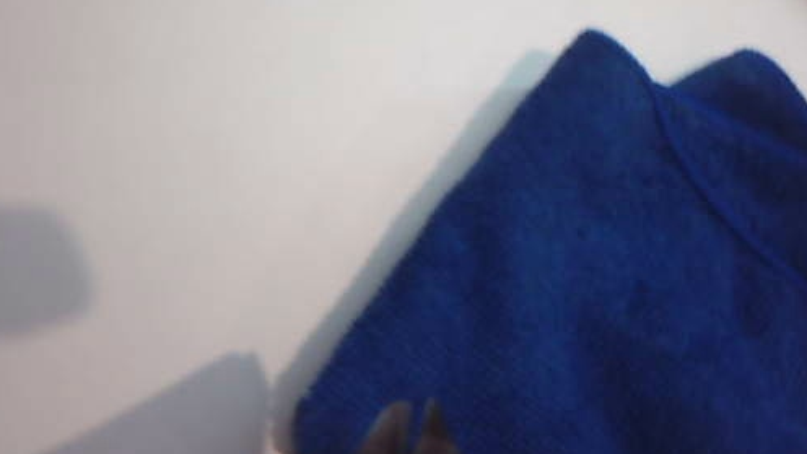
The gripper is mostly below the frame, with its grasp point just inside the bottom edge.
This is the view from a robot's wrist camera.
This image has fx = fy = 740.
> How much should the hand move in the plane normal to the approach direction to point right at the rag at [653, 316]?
right by 4.9 centimeters and down by 4.7 centimeters
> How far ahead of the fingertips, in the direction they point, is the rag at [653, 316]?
7.3 centimeters
